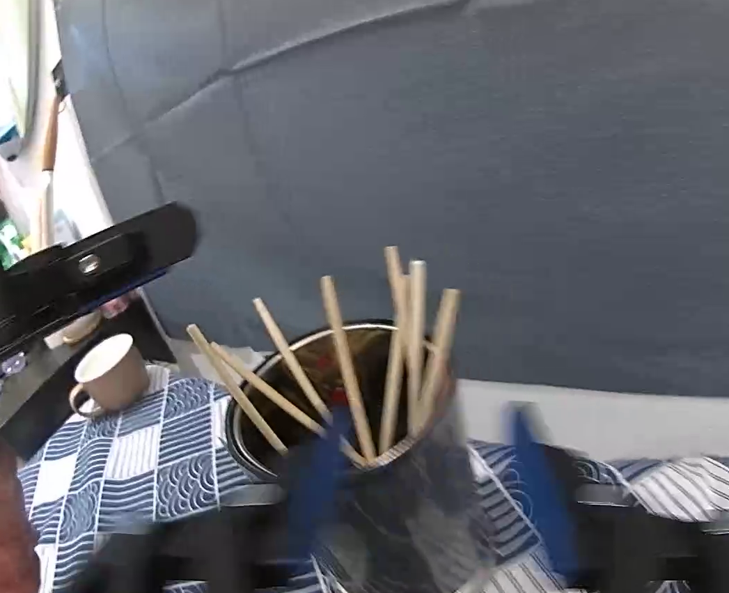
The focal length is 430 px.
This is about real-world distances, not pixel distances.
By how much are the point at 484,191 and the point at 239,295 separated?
0.315 metres

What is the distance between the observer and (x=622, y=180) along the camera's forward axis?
221mm

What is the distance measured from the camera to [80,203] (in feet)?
2.018

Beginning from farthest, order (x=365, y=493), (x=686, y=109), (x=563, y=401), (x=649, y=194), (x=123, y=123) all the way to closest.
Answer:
(x=123, y=123) > (x=563, y=401) > (x=649, y=194) > (x=686, y=109) > (x=365, y=493)

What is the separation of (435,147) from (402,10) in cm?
9.7

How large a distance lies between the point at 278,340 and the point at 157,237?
106mm

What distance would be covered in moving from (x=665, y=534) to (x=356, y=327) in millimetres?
176

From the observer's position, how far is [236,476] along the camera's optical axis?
35.9cm

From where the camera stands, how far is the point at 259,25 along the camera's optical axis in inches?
11.17

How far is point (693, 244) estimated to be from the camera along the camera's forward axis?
213 mm

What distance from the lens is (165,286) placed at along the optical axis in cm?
57.4

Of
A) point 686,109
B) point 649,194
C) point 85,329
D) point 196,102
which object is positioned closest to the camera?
point 686,109

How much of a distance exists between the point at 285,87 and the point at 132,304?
19.18 inches

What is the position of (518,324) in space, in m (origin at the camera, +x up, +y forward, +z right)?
(-0.022, 0.319, 0.119)

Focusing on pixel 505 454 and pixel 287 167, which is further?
pixel 287 167

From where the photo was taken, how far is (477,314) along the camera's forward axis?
1.097 feet

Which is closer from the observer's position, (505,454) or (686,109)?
(686,109)

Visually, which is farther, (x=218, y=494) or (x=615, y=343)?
(x=218, y=494)

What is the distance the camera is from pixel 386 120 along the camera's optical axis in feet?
0.920

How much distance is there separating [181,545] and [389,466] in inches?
3.43

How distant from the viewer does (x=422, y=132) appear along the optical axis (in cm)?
27.2

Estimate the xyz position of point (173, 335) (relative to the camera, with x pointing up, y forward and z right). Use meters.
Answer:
(-0.061, 0.650, -0.314)

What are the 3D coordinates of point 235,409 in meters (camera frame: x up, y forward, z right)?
(-0.051, 0.188, -0.061)
